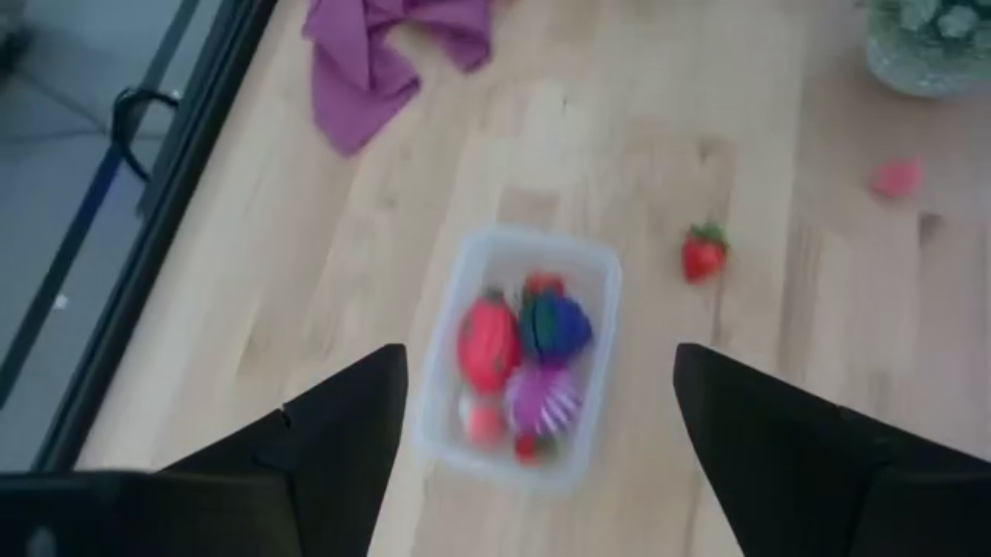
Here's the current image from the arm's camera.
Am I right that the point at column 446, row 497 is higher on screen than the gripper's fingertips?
no
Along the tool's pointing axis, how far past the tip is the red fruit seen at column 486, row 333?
223 millimetres
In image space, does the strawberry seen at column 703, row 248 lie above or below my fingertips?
above
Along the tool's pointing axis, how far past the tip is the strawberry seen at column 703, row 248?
261 millimetres
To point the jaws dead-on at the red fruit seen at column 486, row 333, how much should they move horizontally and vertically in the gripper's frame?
left 20 millimetres / down 98 millimetres
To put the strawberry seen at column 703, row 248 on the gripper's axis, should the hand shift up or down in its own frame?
down
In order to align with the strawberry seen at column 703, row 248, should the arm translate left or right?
right
